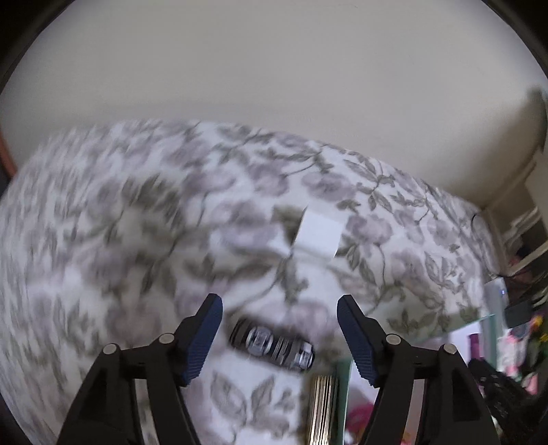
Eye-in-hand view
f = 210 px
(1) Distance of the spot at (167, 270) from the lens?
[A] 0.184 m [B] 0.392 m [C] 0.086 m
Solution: A
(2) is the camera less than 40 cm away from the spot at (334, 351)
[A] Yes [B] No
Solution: A
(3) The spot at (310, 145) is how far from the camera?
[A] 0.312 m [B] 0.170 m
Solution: A
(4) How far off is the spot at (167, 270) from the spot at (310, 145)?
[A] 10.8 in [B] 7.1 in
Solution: A
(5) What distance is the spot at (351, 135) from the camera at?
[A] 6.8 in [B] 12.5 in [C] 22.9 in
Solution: B
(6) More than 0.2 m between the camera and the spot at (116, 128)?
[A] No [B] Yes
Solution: B
